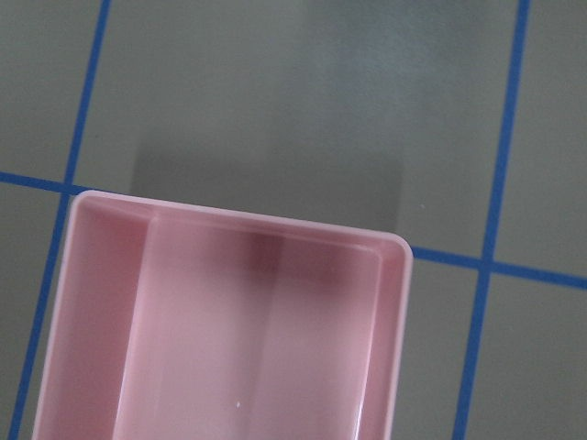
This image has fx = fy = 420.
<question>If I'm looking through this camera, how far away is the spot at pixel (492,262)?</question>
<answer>approximately 37 centimetres</answer>
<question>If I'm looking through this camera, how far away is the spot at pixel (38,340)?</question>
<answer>approximately 42 centimetres</answer>
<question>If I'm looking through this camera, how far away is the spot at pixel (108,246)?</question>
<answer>approximately 35 centimetres</answer>
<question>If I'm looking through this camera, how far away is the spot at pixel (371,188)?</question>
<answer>approximately 39 centimetres</answer>
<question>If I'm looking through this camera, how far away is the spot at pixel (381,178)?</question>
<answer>approximately 39 centimetres</answer>
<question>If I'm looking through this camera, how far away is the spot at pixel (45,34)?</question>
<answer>approximately 44 centimetres</answer>
